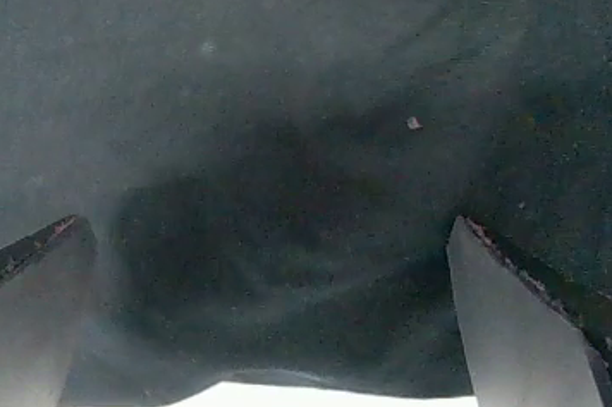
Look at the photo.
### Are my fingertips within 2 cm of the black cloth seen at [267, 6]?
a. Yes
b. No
b

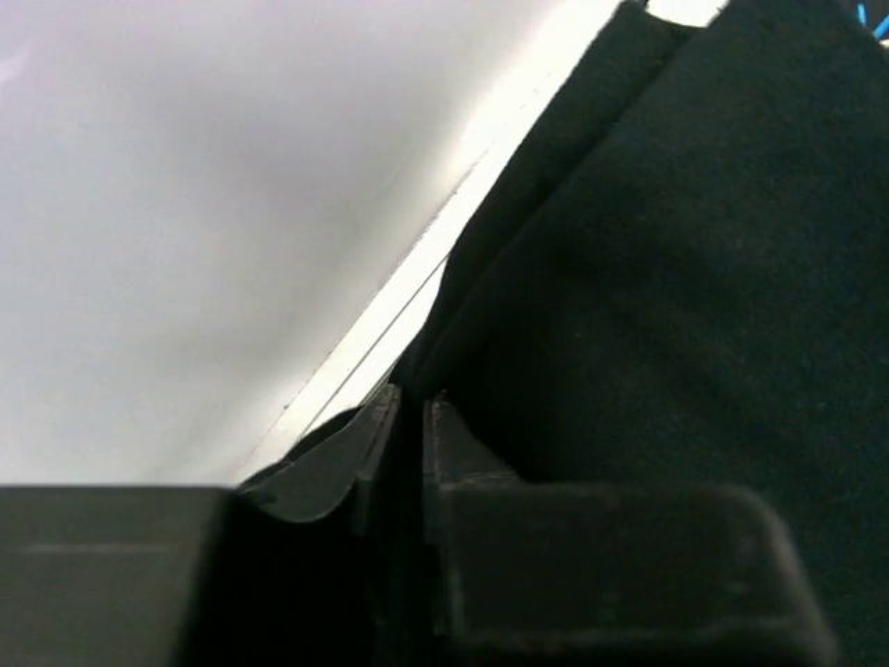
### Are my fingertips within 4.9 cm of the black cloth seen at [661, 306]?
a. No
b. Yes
a

